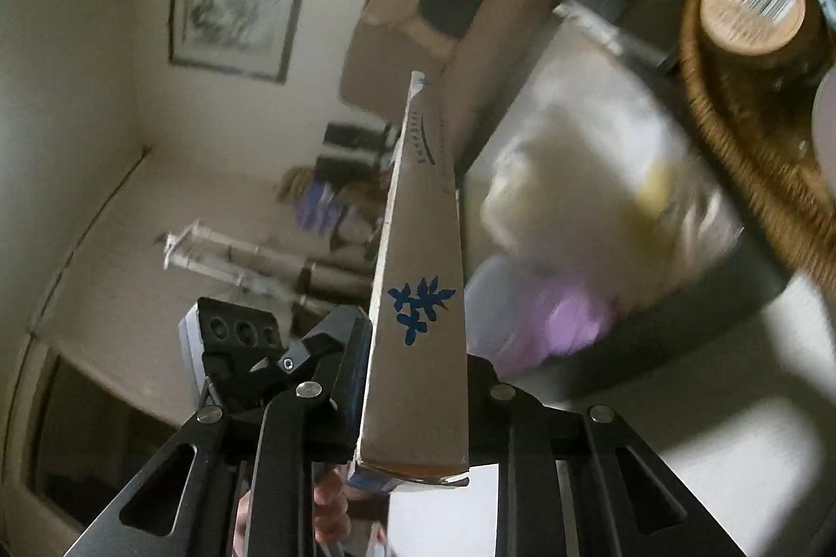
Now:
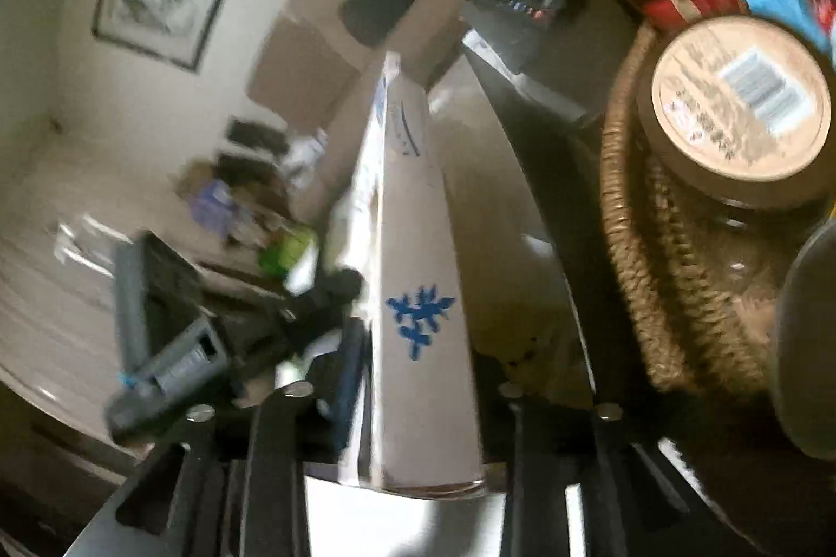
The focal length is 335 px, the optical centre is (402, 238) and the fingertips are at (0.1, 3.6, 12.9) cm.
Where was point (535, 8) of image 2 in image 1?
out of view
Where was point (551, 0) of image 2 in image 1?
out of view
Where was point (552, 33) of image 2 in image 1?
out of view
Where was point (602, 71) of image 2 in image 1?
[672, 19]
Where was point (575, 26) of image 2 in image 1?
out of view
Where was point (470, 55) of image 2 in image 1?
[568, 19]
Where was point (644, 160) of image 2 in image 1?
[712, 72]
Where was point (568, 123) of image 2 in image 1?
[656, 67]
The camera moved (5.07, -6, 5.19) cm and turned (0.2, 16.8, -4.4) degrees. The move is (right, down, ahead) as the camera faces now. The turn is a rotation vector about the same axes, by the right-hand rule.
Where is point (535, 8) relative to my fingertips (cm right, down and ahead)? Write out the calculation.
In image 1: out of view, so can't triangulate
Depth by eye ~ 16.7 cm
Right of the camera ~ 8.7 cm
Down from the camera ~ -15.0 cm
Offset = (right, down, depth) - fingertips = (8.7, -15.0, 16.7) - (0.1, 3.6, 12.9) = (8.6, -18.6, 3.8) cm
Between the fingers? no
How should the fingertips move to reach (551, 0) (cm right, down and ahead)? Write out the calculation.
In image 1: out of view, so can't triangulate
Depth by eye ~ 15.3 cm
Right of the camera ~ 9.2 cm
Down from the camera ~ -14.8 cm
Offset = (right, down, depth) - fingertips = (9.2, -14.8, 15.3) - (0.1, 3.6, 12.9) = (9.1, -18.4, 2.4) cm
Between the fingers? no
